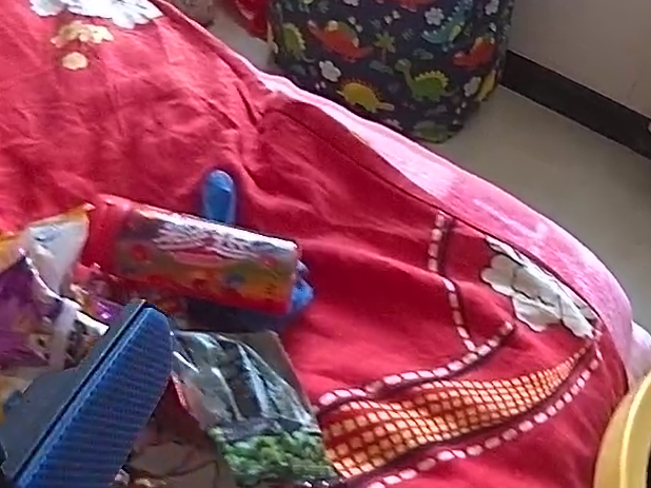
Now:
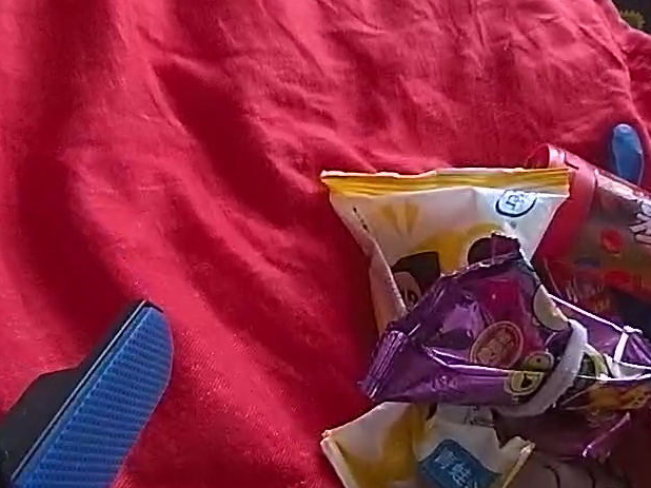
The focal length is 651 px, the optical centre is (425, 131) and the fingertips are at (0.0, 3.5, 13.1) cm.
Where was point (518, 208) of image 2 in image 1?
[48, 235]
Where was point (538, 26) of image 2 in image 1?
[168, 110]
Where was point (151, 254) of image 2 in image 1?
out of view
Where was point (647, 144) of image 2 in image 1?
[243, 182]
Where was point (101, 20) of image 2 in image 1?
out of view
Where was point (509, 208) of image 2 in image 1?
[42, 236]
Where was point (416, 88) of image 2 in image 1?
[62, 176]
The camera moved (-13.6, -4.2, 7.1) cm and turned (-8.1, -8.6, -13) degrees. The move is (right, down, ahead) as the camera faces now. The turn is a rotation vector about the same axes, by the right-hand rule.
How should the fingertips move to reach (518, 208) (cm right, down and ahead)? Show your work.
In image 1: (48, 235)
Lens distortion: too large to triangulate
Depth ≈ 16.7 cm
Right of the camera = (x - centre x) · depth / focal length = (518 - 425) · 16.7 / 651 = 2.4 cm
Down from the camera = (y - centre y) · depth / focal length = (208 - 131) · 16.7 / 651 = 2.0 cm
From the fingertips = (right, down, depth) - fingertips = (2.4, 2.0, 16.7) - (0.0, 3.5, 13.1) = (2.4, -1.5, 3.6) cm
Is that point where the fingertips would close? no
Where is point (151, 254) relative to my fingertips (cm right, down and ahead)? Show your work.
In image 1: out of view, so can't triangulate
Depth ≈ 15.5 cm
Right of the camera ≈ -7.1 cm
Down from the camera ≈ 3.2 cm
From the fingertips = (right, down, depth) - fingertips = (-7.1, 3.2, 15.5) - (0.0, 3.5, 13.1) = (-7.1, -0.3, 2.4) cm
Is that point where the fingertips would close? no
